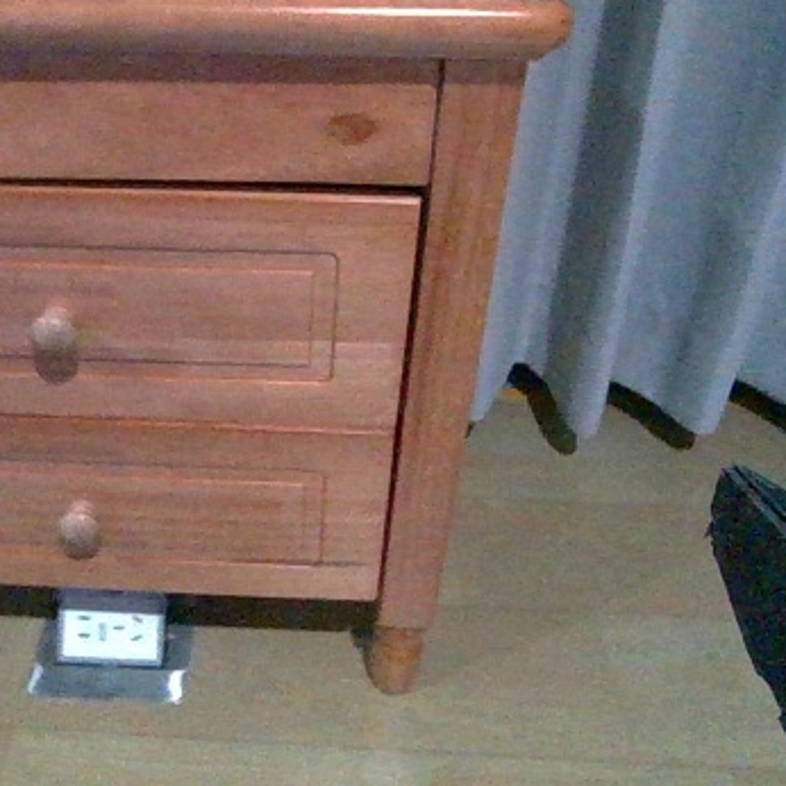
1. how much do we shift the wrist sideways to center the fingers on the nightstand at pixel column 428, row 266
Answer in millimeters.
74 millimetres to the right
2. left or right to line up w/ the drawer at pixel column 57, row 310?
Left
3. How far is the nightstand at pixel column 428, row 266 in front of your fingers, counting only the gripper's forward direction? Answer in millimeters.
Approx. 336 millimetres
